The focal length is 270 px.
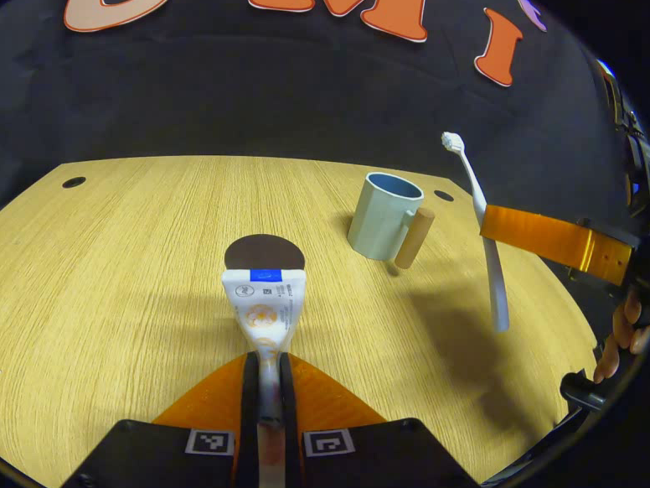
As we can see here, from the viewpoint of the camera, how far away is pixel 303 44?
1.351 feet

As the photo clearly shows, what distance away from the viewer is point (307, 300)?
28.6 centimetres

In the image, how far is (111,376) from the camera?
0.149m

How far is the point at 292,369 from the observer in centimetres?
12.0

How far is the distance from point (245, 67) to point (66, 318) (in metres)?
0.584

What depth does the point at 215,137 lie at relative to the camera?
0.543 meters

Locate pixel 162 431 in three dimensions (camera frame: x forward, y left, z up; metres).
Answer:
(0.052, 0.046, -0.068)

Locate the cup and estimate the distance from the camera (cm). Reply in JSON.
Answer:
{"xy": [385, 215], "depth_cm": 32.2}

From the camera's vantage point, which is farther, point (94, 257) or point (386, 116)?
point (386, 116)

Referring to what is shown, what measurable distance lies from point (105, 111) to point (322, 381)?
69.4cm

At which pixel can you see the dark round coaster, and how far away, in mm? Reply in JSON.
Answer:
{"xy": [263, 252], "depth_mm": 333}

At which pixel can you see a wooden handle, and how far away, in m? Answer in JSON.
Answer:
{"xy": [413, 239], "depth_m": 0.302}

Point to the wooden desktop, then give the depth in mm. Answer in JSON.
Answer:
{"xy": [64, 306], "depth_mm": 180}

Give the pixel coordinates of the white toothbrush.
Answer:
(491, 271)

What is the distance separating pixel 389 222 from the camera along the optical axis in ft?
1.071

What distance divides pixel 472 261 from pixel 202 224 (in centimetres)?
45.7

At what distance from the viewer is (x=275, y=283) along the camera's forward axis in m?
0.142

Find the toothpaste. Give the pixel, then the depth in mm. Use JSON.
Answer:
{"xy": [265, 306], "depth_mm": 139}

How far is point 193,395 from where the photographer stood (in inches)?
3.32

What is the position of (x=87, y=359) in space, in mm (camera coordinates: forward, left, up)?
(150, 208, -124)

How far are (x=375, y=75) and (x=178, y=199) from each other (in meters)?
0.529

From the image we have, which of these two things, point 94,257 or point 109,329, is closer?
point 109,329

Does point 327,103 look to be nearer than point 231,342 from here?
No
